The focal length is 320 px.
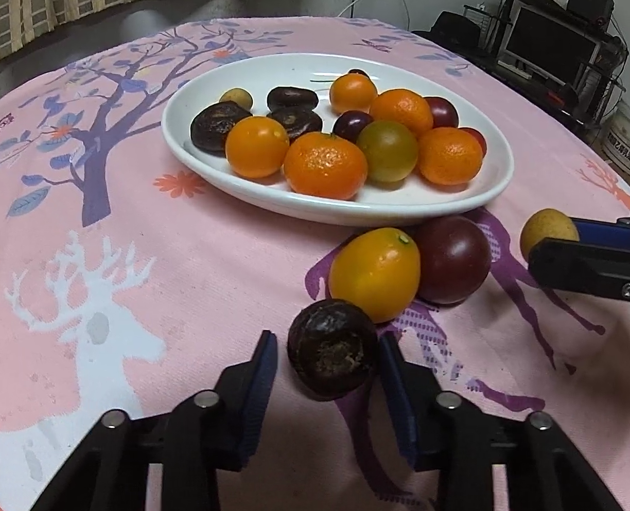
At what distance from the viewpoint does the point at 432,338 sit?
0.135 metres

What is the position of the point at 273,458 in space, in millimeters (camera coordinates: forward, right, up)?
(98, -16, -74)

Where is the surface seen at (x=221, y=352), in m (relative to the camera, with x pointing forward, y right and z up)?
(0.123, -0.039, -0.040)

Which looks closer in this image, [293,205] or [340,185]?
[293,205]

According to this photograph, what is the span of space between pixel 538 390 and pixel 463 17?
1359mm

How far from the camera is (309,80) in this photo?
0.283m

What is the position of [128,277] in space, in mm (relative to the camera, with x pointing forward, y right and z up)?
(139, -93, -10)

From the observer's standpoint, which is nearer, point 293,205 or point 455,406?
point 455,406

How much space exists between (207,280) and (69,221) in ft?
0.378

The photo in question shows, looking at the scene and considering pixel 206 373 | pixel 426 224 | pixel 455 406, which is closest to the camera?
pixel 455 406

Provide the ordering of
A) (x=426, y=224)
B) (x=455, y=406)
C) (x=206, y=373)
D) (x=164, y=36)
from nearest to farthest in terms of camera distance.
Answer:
1. (x=455, y=406)
2. (x=206, y=373)
3. (x=426, y=224)
4. (x=164, y=36)

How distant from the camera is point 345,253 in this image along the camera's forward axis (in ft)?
0.414

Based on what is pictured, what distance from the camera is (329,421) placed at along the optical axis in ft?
0.358

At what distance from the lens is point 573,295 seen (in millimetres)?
155

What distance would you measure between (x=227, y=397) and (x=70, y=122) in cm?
33.7

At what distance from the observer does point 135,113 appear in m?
0.245

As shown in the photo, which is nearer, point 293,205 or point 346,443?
point 346,443

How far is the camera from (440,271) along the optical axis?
0.414 ft

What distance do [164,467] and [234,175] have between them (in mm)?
156

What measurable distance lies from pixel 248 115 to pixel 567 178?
30.7cm

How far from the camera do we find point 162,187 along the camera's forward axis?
0.177 meters

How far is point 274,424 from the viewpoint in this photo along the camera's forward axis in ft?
0.350

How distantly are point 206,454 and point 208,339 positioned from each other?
0.068 m
